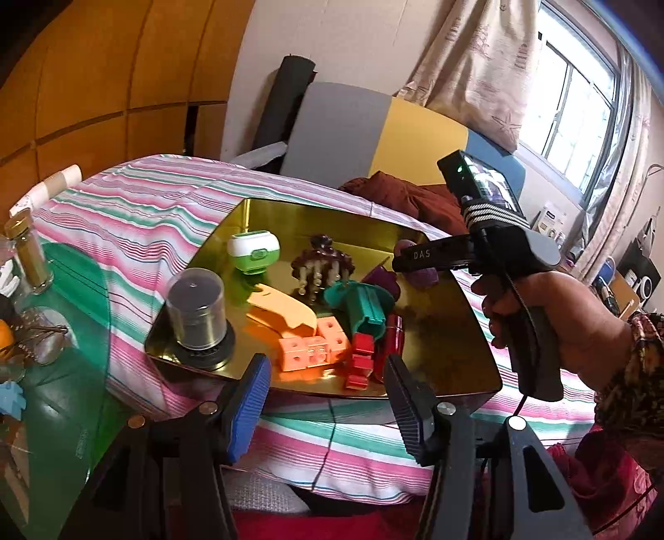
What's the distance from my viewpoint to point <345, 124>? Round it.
around 91 centimeters

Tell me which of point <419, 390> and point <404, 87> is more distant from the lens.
point <404, 87>

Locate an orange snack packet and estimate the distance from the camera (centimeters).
no orange snack packet in this image

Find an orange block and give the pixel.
<303, 348>

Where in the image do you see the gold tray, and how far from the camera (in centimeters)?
<452, 328>, 25 centimeters

